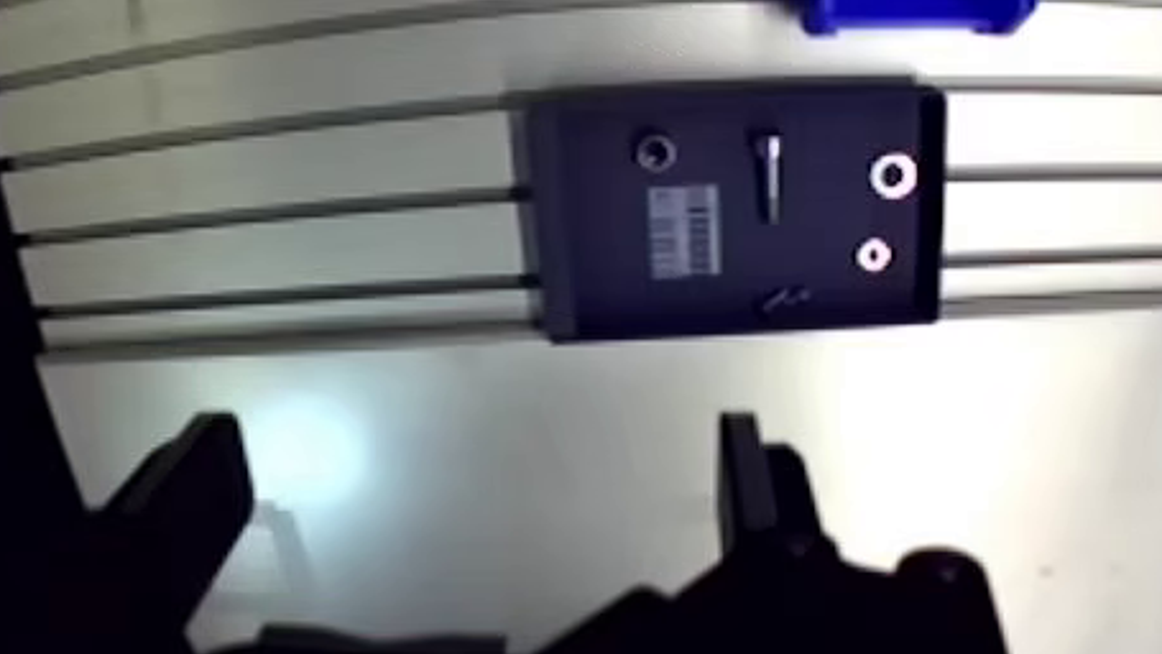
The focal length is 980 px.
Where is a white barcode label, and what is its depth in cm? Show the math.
Pixel: (683, 205)
Opposite edges: (682, 188), (686, 277)
Apparent span = √((686 − 682)² + (277 − 188)²) = 89 px
Physical span ≈ 4.8 cm
Distance from the camera = focal length × physical span ÷ apparent span = 980 × 4.8 ÷ 89 = 52.9 cm
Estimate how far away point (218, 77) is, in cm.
48.7
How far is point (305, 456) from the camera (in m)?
0.570
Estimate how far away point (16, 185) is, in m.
0.508
